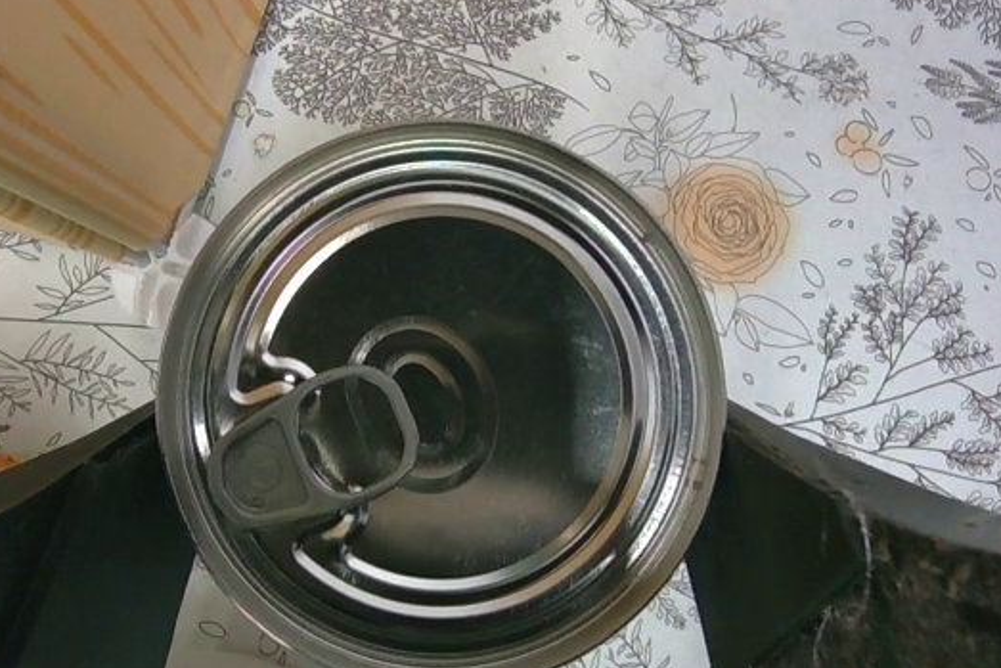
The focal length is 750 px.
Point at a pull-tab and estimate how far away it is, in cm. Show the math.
Position in the image: (328, 446)
Edge pixels: (215, 502), (406, 406)
Span in the image = sqrt((406 - 215)^2 + (502 - 406)^2) = 214 px
Physical span ≈ 2.9 cm
Distance = focal length * physical span / span in the image = 750 * 2.9 / 214 = 10.2 cm
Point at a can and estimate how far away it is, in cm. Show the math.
Position in the image: (456, 521)
Edge pixels: (182, 509), (703, 301)
Span in the image = sqrt((703 - 182)^2 + (509 - 301)^2) = 561 px
Physical span ≈ 8.1 cm
Distance = focal length * physical span / span in the image = 750 * 8.1 / 561 = 10.8 cm
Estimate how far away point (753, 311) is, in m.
0.229
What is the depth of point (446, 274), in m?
0.111
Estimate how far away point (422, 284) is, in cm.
11.1
